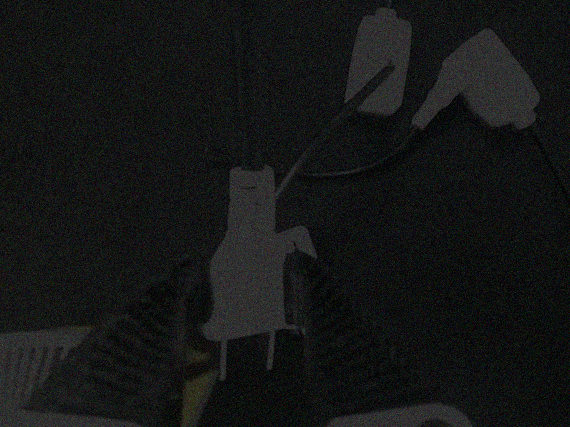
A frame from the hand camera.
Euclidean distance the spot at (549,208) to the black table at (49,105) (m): 0.29
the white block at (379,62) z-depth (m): 0.27
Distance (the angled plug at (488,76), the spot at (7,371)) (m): 0.25
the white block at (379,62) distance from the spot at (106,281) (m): 0.19
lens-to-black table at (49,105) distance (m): 0.28
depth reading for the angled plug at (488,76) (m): 0.27
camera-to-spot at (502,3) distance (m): 0.29
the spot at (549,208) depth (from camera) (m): 0.29
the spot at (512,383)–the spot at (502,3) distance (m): 0.22
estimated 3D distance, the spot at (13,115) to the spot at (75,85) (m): 0.04
